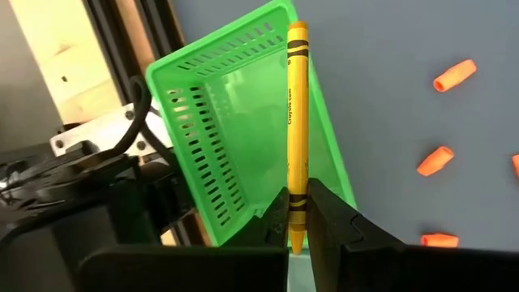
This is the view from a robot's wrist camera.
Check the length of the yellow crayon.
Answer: About 8.3cm.
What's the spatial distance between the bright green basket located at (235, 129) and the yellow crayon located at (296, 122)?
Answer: About 14.9cm.
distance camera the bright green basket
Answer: About 23.7cm.
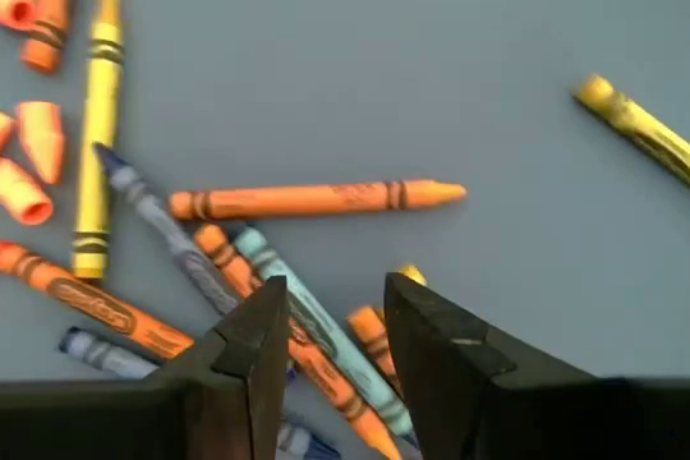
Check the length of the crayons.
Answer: About 9.4cm.
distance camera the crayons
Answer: About 12.9cm.
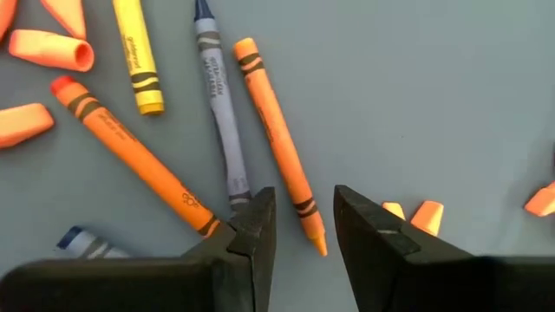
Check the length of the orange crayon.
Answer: About 9.4cm.
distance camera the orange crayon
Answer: About 11.0cm.
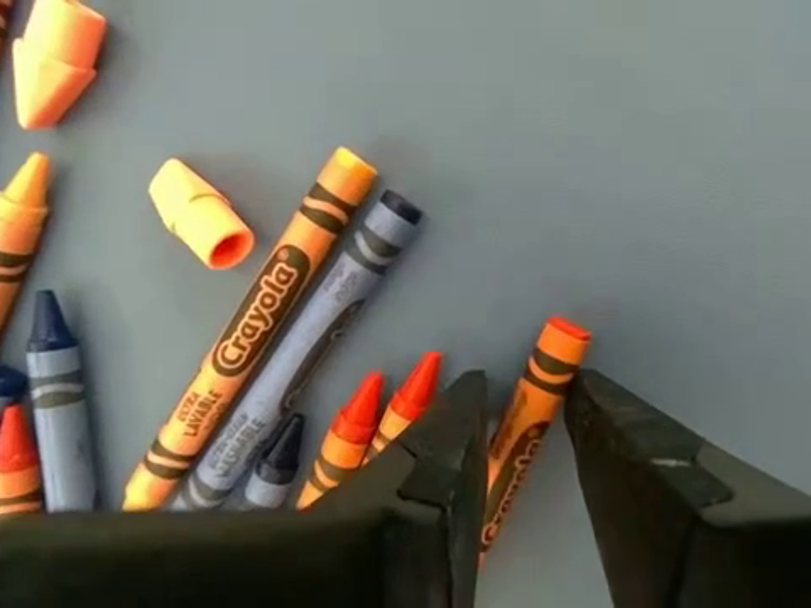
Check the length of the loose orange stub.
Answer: About 2.2cm.
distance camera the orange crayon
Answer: About 10.2cm.
